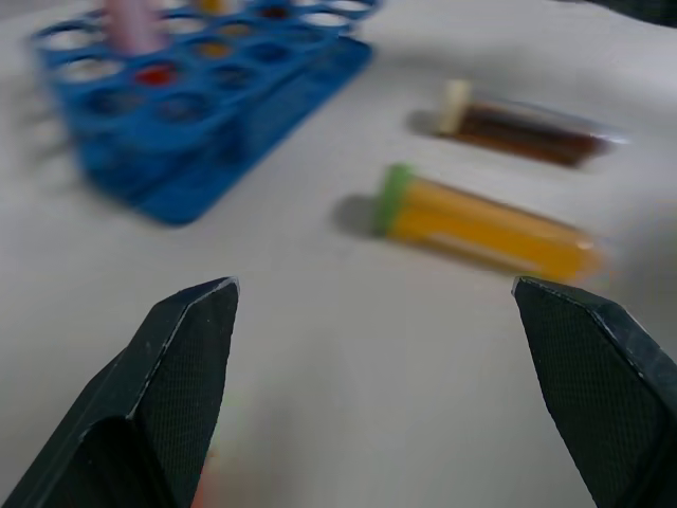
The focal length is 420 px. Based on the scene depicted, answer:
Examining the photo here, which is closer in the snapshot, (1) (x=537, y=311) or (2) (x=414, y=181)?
(1) (x=537, y=311)

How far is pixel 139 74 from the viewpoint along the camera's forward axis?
21.4cm

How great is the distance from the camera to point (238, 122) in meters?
0.211

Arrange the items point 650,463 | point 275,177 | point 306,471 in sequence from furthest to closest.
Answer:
point 275,177 > point 306,471 > point 650,463

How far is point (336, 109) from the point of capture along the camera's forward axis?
0.958 ft

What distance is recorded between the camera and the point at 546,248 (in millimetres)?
195

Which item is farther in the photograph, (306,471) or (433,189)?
(433,189)

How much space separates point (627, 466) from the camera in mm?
62

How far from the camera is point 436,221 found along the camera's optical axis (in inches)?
7.92

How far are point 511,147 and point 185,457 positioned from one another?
0.270m

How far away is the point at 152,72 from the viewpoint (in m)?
0.218

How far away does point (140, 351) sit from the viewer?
0.208 feet

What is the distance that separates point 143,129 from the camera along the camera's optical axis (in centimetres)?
18.3

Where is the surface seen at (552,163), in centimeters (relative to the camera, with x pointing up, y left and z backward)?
(6.1, -14.1, -27.5)

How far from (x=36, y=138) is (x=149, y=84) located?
0.275 ft

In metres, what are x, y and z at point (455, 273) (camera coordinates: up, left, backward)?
(-0.009, -0.056, -0.203)

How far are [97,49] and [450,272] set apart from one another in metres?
0.218

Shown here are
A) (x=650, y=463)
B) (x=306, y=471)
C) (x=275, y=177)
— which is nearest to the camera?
(x=650, y=463)

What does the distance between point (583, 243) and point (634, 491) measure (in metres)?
0.156

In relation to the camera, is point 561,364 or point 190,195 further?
point 190,195

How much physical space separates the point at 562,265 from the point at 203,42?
0.230m

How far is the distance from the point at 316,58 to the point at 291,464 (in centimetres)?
21.9

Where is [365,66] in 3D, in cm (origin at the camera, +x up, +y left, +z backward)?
(15.2, -2.1, -33.6)
